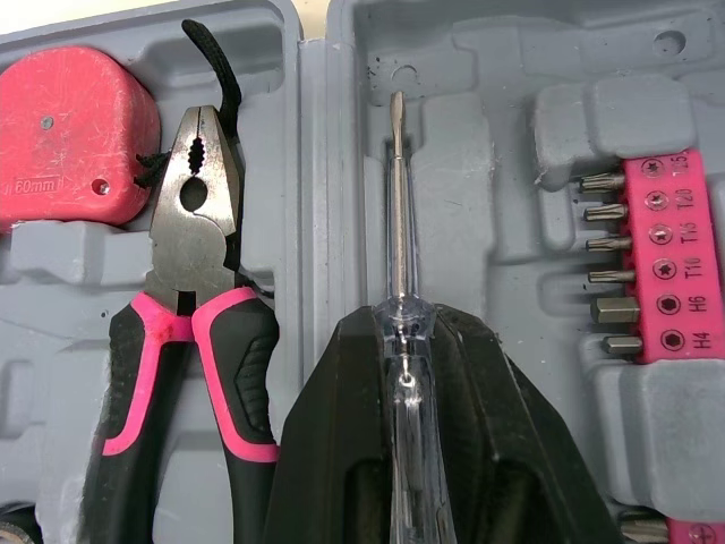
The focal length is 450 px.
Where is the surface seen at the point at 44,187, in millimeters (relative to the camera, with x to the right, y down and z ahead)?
(-95, -26, 131)

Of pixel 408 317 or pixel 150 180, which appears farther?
pixel 150 180

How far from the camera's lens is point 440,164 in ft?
0.370

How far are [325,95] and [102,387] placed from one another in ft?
0.327

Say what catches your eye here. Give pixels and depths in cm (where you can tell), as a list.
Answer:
- red tape measure (68, 136): 13.2 cm
- clear-handled screwdriver (397, 215)
- pink-handled pliers (187, 283): 12.1 cm

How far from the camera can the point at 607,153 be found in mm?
104

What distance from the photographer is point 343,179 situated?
113 millimetres

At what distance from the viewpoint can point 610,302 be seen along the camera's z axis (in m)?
0.102

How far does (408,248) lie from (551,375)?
0.151ft

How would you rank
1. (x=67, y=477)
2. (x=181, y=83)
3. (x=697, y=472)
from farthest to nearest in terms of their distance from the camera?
(x=181, y=83)
(x=67, y=477)
(x=697, y=472)

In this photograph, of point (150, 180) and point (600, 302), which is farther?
point (150, 180)

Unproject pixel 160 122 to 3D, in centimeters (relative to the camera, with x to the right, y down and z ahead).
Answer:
(-6.7, -5.0, 14.5)

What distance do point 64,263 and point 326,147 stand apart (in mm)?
85

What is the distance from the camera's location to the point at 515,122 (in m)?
0.118

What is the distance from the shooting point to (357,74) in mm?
119

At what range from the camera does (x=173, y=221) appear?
12.5 cm

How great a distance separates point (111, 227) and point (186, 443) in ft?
0.224

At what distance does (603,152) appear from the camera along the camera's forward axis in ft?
0.343
